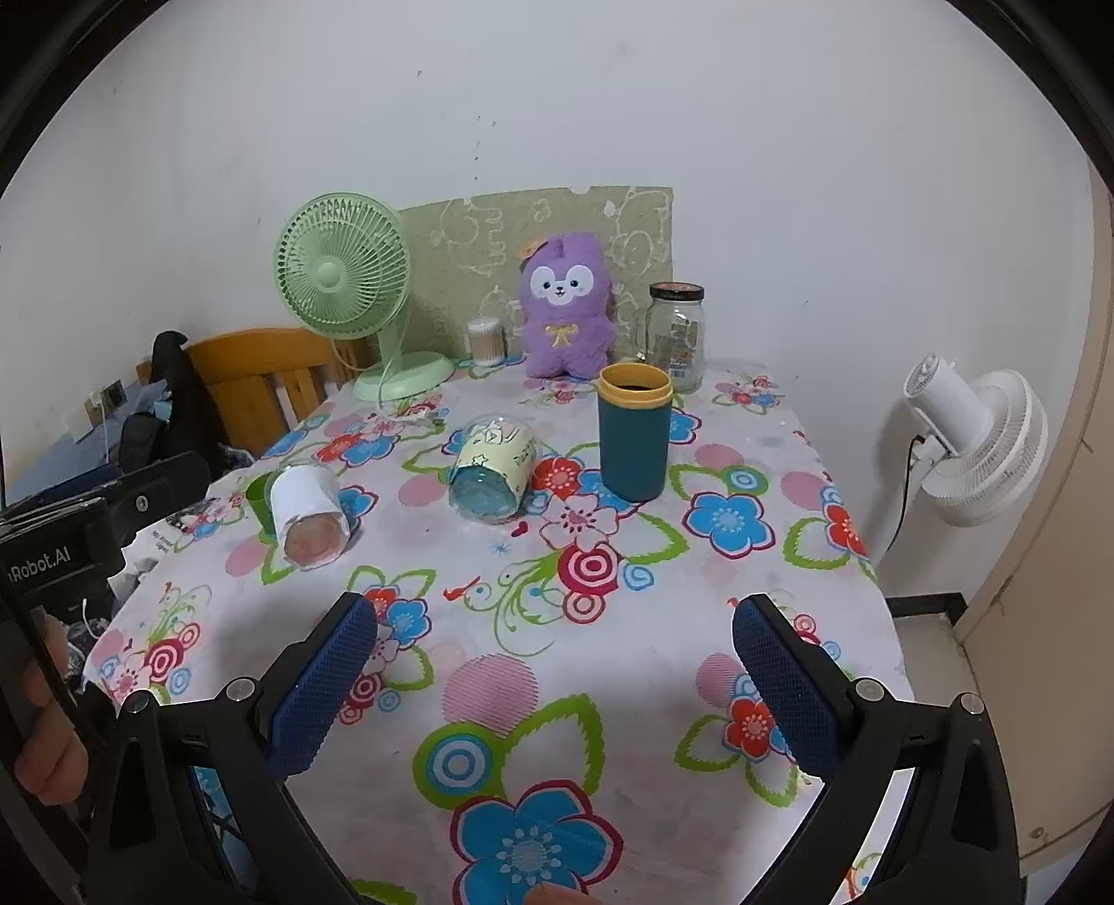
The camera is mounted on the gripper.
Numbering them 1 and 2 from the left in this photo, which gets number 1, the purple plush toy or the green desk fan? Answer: the green desk fan
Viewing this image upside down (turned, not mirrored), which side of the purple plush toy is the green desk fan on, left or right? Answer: right
